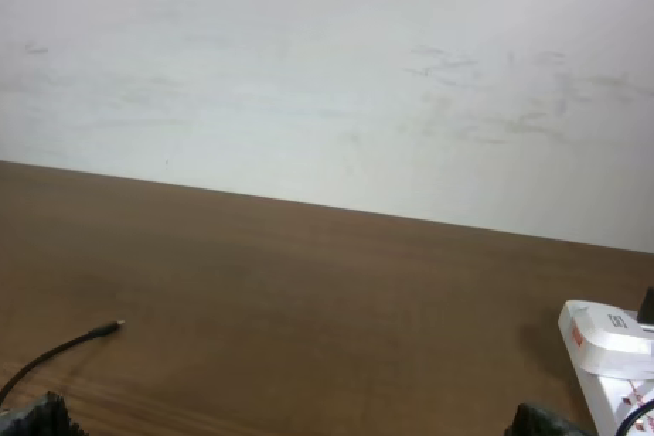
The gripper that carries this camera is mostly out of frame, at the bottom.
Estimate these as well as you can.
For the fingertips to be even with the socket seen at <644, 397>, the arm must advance 17 centimeters.
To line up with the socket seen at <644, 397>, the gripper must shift right.
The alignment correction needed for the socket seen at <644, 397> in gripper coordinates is 23 centimeters to the right and 14 centimeters down.
